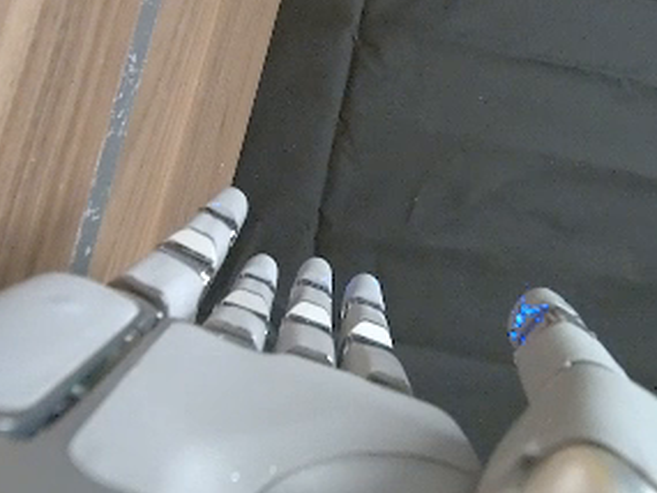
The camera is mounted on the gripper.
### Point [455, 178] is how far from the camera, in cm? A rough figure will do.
approximately 51 cm

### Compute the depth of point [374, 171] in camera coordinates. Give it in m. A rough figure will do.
approximately 0.50 m

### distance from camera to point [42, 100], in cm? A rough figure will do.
approximately 16 cm

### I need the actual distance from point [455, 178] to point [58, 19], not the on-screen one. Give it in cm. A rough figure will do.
approximately 41 cm

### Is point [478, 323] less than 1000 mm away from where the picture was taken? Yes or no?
yes

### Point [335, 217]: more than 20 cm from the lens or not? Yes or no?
yes

